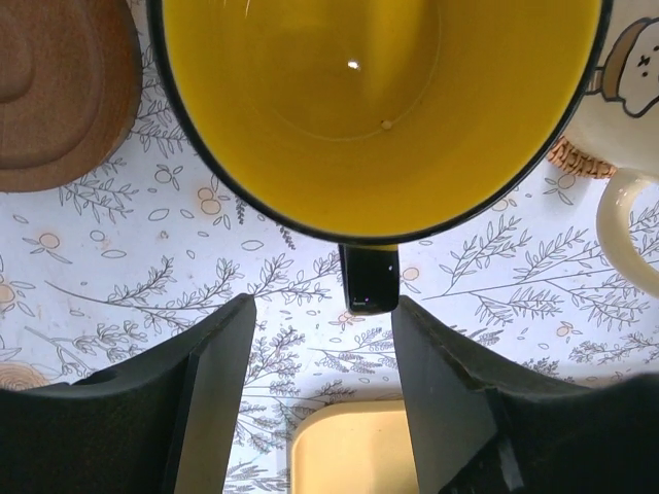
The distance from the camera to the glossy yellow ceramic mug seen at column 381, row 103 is 125 mm.
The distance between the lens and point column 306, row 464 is 267 mm.
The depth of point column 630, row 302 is 232 mm.
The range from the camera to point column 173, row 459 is 75 mm.
